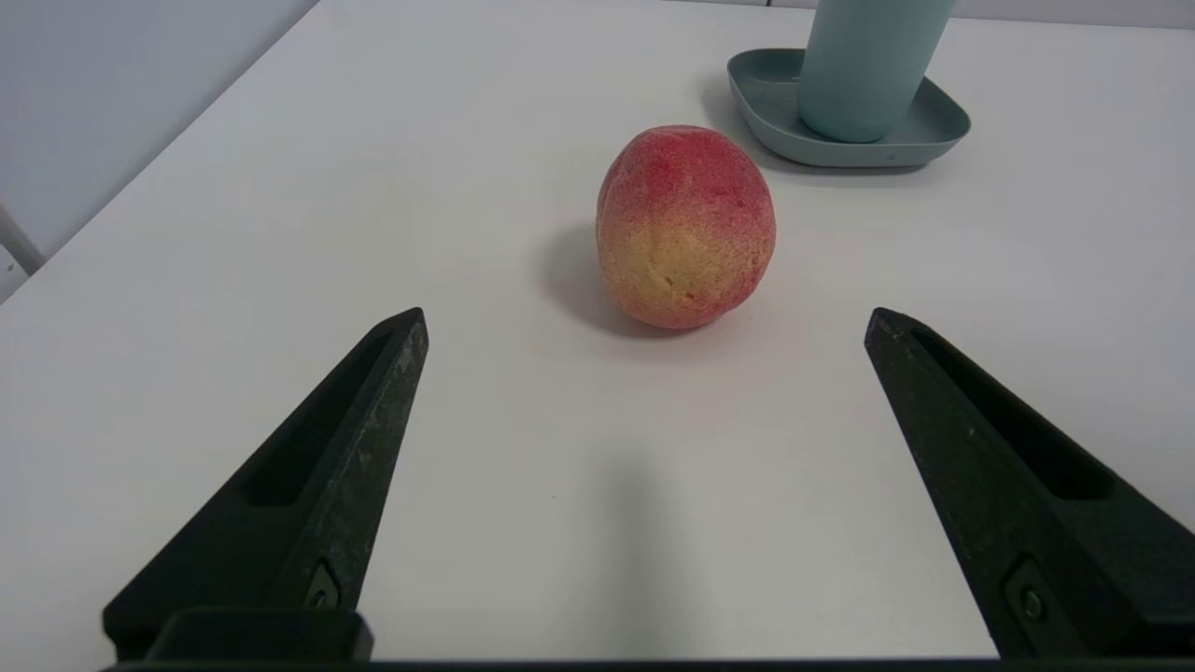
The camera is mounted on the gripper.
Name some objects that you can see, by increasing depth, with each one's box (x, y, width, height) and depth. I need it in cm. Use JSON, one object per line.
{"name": "red peach", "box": [596, 126, 180, 203], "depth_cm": 20.9}
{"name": "light blue cup", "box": [797, 0, 157, 143], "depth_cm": 32.2}

